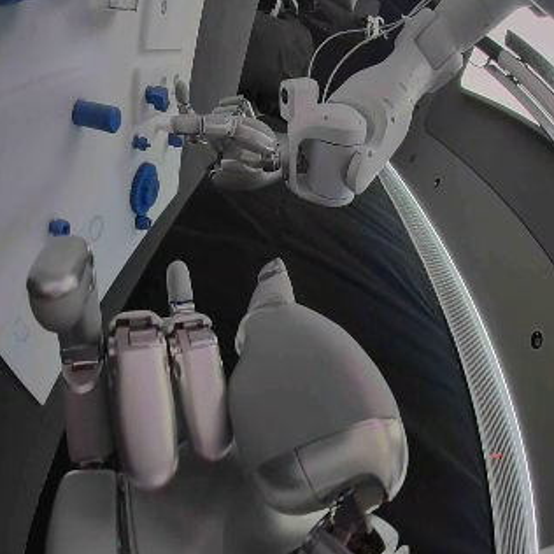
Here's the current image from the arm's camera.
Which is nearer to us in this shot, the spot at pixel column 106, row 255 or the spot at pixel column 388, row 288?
spot at pixel column 106, row 255
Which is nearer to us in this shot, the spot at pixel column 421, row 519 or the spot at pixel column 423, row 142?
spot at pixel column 421, row 519
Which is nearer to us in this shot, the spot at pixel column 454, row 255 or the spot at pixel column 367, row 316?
spot at pixel column 367, row 316
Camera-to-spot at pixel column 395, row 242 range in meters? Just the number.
1.86
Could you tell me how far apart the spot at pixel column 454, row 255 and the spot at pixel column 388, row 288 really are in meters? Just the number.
0.75
